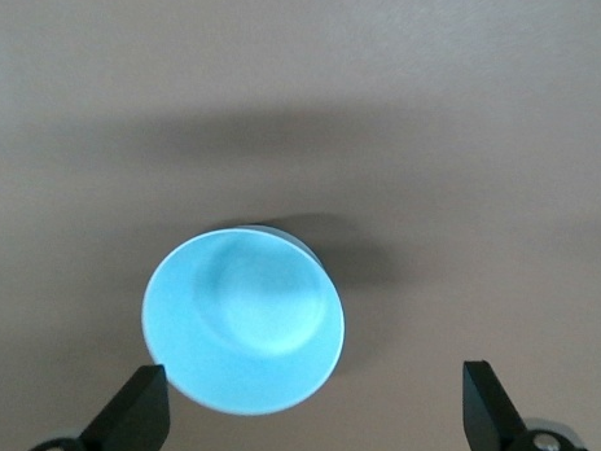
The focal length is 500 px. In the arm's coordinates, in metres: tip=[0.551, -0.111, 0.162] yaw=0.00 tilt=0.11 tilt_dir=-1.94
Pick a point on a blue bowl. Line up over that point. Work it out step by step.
Blue bowl: at (244, 325)
Spot straight below the gripper: (340, 225)
Offset right in the image ≈ -0.068 m
Offset up in the image ≈ -0.073 m
Image right, in the arm's axes = (cos(yaw), sin(yaw)) = (cos(0.00), sin(0.00)) = (1.000, 0.000)
Image up, in the arm's axes = (-sin(yaw), cos(yaw)) = (0.000, 1.000)
Move = offset right × image right + offset up × image up = -0.068 × (1.000, 0.000) + (-0.073) × (0.000, 1.000) = (-0.068, -0.073) m
Target = tip + move = (0.551, -0.111) + (-0.068, -0.073) = (0.483, -0.184) m
Length of the move = √((-0.068)² + (-0.073)²) = 0.100 m
Lined up already (within 0.02 m)? 0.100 ≥ 0.02, so no
